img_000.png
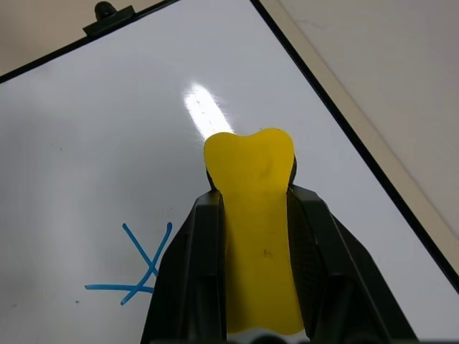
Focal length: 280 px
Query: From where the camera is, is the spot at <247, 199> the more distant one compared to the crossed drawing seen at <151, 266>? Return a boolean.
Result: False
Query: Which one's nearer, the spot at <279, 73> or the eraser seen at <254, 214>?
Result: The eraser seen at <254, 214> is nearer.
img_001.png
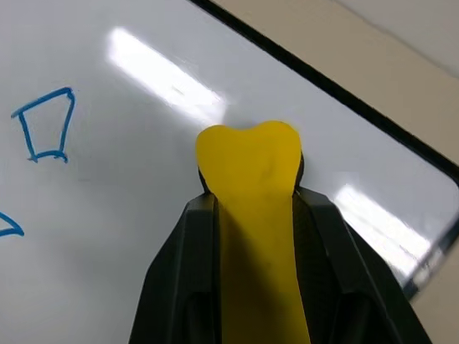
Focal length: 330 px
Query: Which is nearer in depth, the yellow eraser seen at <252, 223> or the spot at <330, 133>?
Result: The yellow eraser seen at <252, 223>, it seems.
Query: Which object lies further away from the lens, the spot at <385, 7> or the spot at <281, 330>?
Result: The spot at <385, 7> sits farther back.
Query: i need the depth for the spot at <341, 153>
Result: That's 121 mm.
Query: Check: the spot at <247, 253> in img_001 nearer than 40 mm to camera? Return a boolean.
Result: False
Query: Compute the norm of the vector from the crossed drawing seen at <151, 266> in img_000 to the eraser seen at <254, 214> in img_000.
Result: It's about 68 mm.
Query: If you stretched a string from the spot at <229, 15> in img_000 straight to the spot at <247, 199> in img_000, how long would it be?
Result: Around 128 mm, point to point.
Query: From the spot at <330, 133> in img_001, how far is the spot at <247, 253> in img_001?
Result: Straight line: 57 mm.
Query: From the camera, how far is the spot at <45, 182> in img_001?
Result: 130 mm, roughly.
